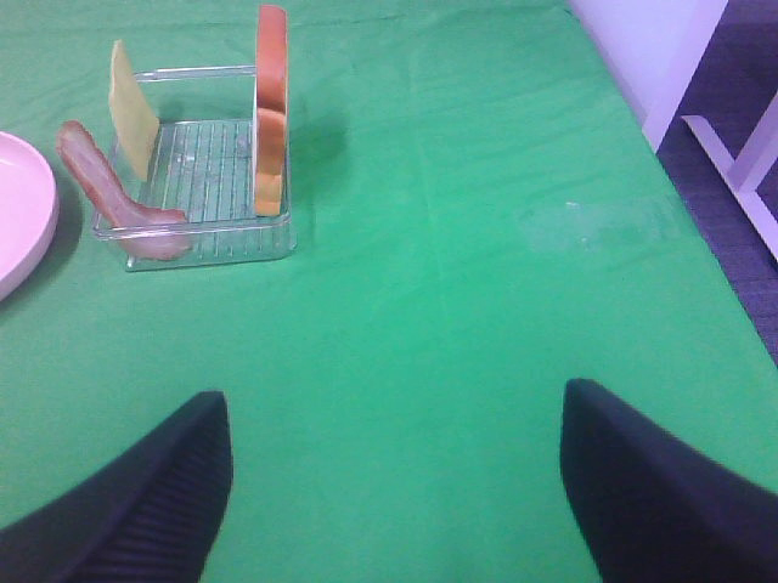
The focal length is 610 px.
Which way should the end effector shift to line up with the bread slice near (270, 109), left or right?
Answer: Left, no doubt.
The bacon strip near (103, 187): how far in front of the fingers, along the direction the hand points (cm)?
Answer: 31.3 cm along the approach axis.
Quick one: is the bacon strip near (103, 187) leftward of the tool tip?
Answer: Yes
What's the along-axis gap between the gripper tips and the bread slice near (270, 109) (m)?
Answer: Around 0.316 m to go.
